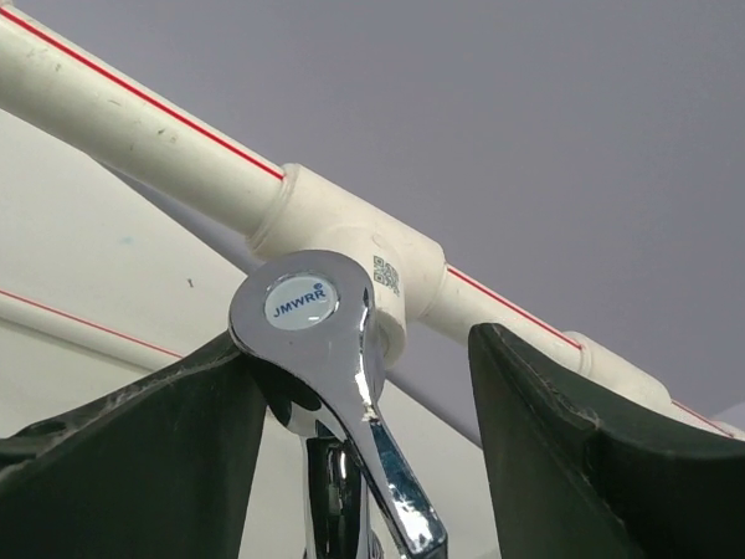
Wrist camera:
To line the gripper up with the shiny silver faucet, it needs to move 1.3 centimetres to the left.
